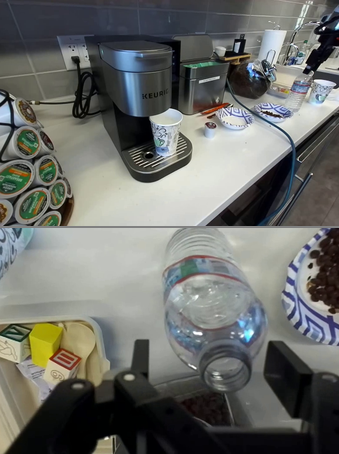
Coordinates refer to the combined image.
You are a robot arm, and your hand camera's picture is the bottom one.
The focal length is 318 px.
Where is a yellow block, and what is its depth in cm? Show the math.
Pixel: (45, 338)
Endpoints: (29, 341), (58, 348)
Span in the image = sqrt((58 - 29)^2 + (348 - 341)^2) = 30 px
Actual span: about 3.2 cm
Distance = focal length * actual span / span in the image = 318 * 3.2 / 30 = 33.9 cm
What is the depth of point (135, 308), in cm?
35.6
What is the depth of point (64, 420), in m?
0.10
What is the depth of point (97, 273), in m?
0.34
